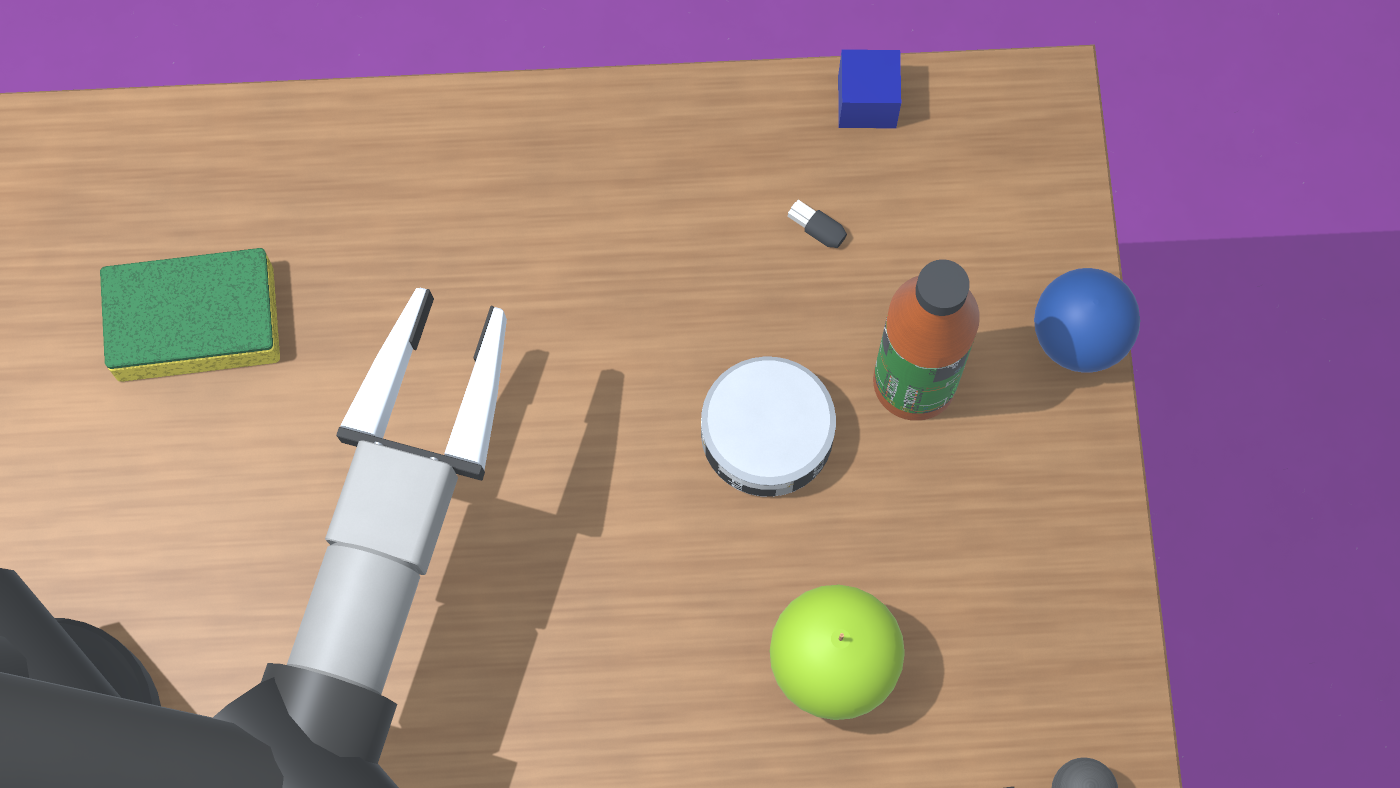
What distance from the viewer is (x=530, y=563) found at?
1.416 metres

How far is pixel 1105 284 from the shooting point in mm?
1408

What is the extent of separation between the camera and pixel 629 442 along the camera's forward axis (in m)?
1.441

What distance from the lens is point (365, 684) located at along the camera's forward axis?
1.244 meters

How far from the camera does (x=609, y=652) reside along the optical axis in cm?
139.8

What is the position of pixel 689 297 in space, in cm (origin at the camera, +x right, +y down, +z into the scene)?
(-0.7, -6.3, 147.2)

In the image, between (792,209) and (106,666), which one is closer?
(106,666)

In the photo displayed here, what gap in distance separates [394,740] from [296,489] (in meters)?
0.175

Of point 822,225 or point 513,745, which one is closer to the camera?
point 513,745

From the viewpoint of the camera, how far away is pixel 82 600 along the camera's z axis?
1407mm

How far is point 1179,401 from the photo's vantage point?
2.166 meters

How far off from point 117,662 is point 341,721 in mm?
210

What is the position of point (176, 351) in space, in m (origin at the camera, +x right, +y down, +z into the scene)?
(-0.333, -0.027, 1.425)

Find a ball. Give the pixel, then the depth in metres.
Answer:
[1087,320], 1.400 metres

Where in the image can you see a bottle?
(926, 342)

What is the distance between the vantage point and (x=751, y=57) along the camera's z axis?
2.281 m

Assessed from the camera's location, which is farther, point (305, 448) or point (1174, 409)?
point (1174, 409)

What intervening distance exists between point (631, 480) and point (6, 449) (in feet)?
1.316

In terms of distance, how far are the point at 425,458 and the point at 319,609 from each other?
105 millimetres
